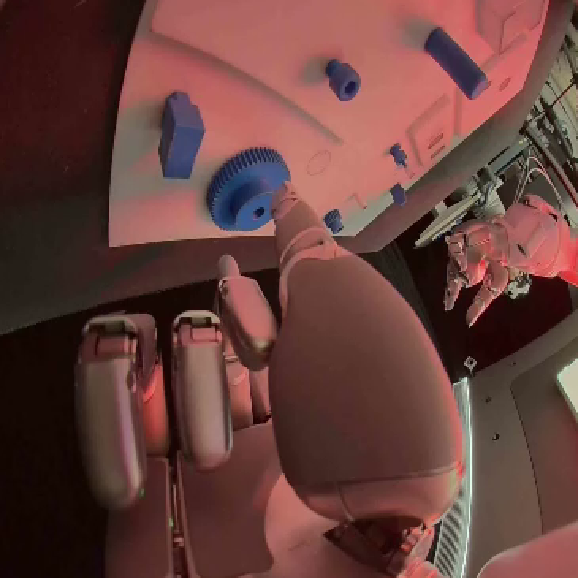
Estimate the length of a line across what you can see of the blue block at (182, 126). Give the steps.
Physical size ≈ 3.1 cm
Edge pixels: (179, 180), (184, 94)
Size in the image = √((184 - 179)² + (180 - 94)²) = 86 px
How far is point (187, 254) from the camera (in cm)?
18.5
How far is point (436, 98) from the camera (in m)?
0.14
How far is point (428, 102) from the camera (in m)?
0.14
